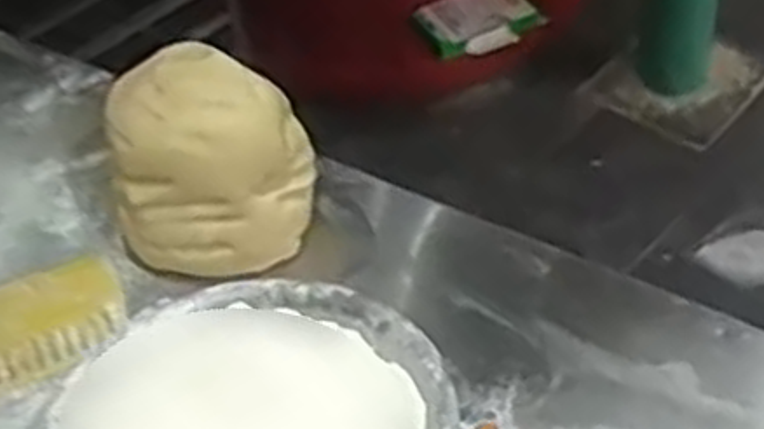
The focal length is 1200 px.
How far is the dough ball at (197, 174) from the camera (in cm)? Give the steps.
Edge pixels: (202, 42), (202, 279)
True size ≈ 19.9 cm
Apparent size = 279 - 42 = 237 px
Depth = focal length · true size / apparent size = 1200 · 19.9 / 237 = 100.8 cm
